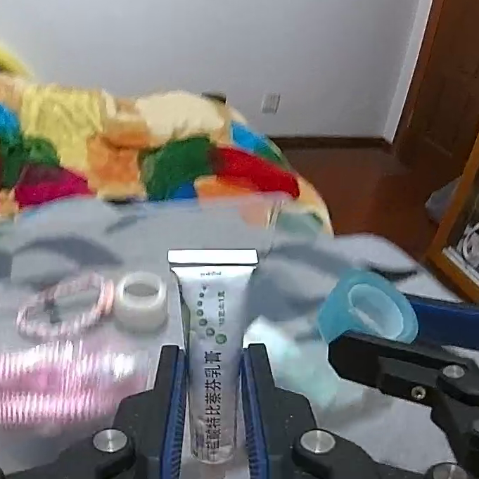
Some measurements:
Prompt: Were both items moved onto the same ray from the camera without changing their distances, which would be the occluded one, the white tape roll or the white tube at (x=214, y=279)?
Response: the white tape roll

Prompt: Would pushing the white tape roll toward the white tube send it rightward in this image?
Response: yes

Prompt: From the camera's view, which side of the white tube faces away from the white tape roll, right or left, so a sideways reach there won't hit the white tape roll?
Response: right

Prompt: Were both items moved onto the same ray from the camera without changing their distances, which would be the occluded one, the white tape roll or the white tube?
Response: the white tape roll

